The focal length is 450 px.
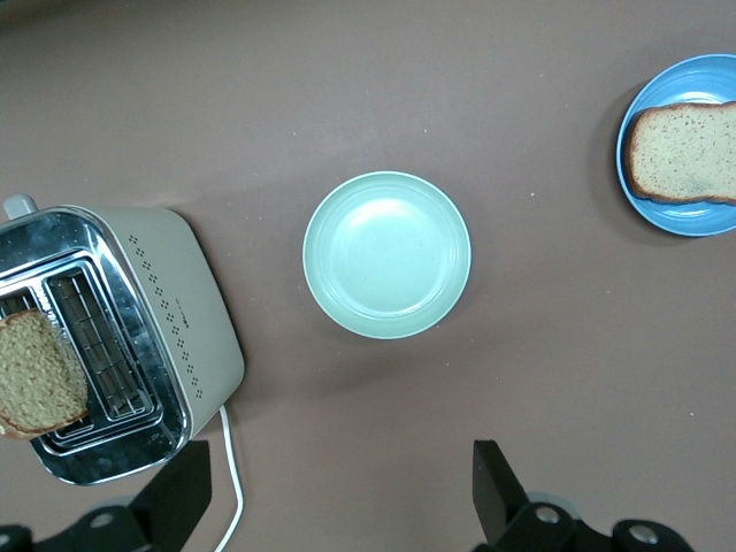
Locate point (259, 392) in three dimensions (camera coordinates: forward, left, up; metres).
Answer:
(0.584, 0.148, -0.147)

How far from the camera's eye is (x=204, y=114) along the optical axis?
0.533 m

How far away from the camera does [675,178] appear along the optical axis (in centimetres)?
50.0

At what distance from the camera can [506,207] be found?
53.8 cm

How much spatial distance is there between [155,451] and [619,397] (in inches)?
21.29

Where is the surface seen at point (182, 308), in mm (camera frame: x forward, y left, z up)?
(445, 190, -28)

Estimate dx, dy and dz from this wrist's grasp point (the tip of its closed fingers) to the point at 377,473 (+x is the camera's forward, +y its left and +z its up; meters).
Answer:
(0.432, -0.018, -0.196)

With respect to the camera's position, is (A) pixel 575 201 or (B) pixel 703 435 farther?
(B) pixel 703 435

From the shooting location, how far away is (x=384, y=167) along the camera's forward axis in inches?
21.09

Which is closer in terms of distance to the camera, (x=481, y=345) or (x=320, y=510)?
(x=481, y=345)

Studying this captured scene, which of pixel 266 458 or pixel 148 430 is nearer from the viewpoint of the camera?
pixel 148 430

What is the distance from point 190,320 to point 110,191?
0.750ft

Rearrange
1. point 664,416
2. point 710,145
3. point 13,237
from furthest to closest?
1. point 664,416
2. point 710,145
3. point 13,237

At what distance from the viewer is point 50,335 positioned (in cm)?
39.5

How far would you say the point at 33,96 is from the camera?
1.761 feet

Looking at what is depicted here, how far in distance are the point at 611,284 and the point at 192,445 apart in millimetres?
540

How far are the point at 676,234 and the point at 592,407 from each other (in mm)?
236

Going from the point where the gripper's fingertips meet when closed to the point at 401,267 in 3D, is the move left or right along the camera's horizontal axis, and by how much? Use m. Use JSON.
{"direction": "right", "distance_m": 0.047}

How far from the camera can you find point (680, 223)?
1.709 feet

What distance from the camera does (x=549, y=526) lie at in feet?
0.325

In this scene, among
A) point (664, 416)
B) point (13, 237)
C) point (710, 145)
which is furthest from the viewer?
point (664, 416)

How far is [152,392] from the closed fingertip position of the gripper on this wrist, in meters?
0.300

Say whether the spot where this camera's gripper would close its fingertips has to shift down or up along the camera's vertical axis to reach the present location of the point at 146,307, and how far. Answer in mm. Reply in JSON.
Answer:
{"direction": "up", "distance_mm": 39}

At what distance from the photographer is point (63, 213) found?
37.1 cm

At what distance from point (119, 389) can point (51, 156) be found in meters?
0.330

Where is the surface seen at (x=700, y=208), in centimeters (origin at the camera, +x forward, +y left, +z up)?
(52.4, -39.1, 8.6)

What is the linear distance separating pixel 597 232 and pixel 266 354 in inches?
17.34
